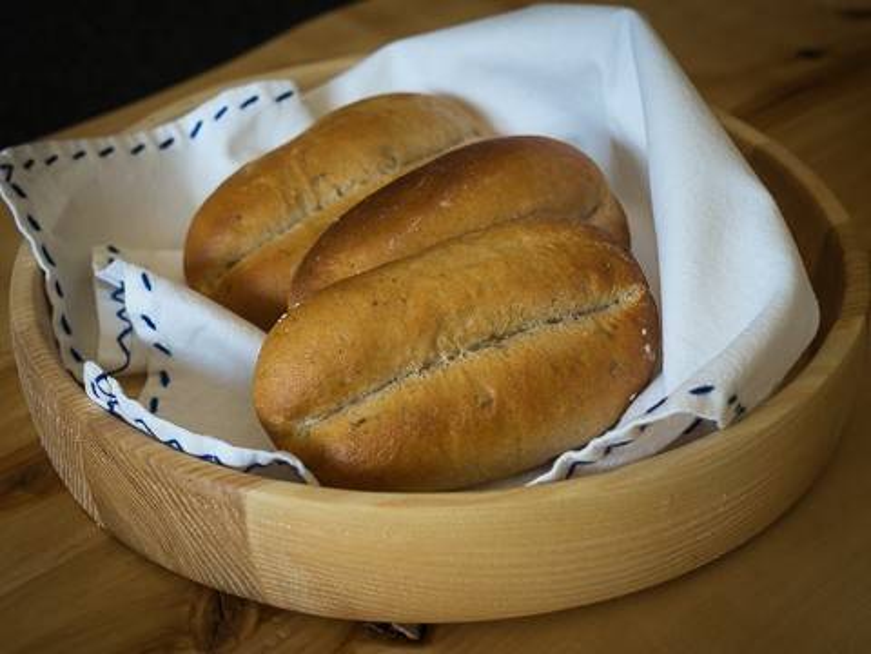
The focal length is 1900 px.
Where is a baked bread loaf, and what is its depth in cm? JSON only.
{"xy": [461, 358], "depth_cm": 63.2}
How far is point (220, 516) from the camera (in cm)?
59.3
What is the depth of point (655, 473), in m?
0.582
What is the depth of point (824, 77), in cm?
93.3
